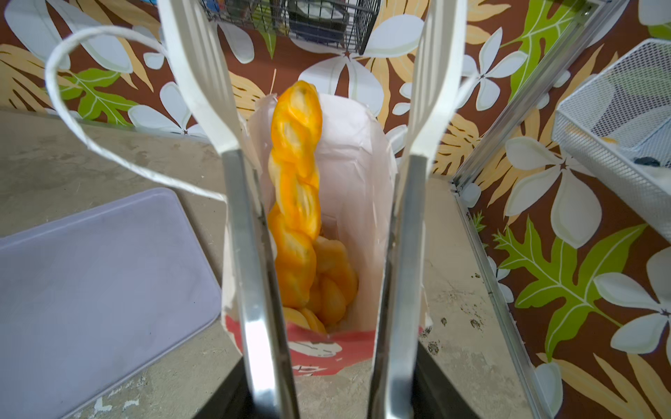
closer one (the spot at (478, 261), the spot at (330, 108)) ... The spot at (330, 108)
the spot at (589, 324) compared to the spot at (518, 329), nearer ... The spot at (589, 324)
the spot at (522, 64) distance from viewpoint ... 0.45 m
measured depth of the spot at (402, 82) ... 0.48 m
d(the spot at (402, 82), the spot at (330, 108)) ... 0.32 m
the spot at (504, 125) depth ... 0.53 m
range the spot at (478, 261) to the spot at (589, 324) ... 0.18 m
